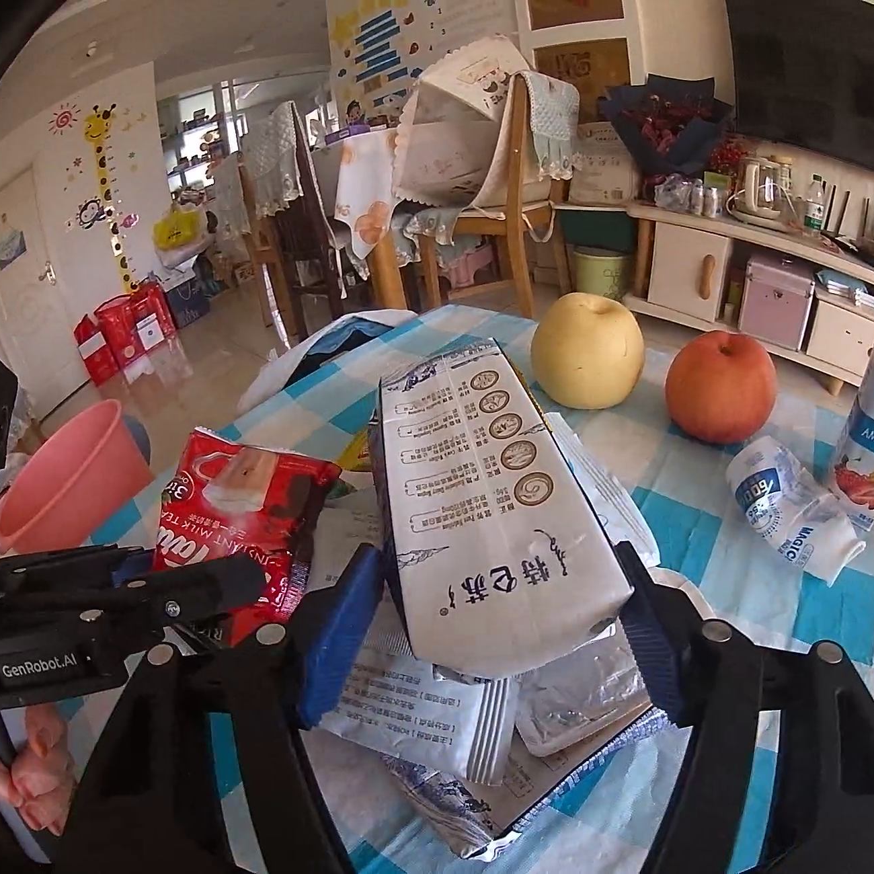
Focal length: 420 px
[request] Which thirds line could the red wrapper reach without crossing the centre of the frame: left or right?
[reply] left
[request] Suppose a toy car drives from the red wrapper straight to the photo's left side. Does it have to cross the middle of the photo?
[reply] no
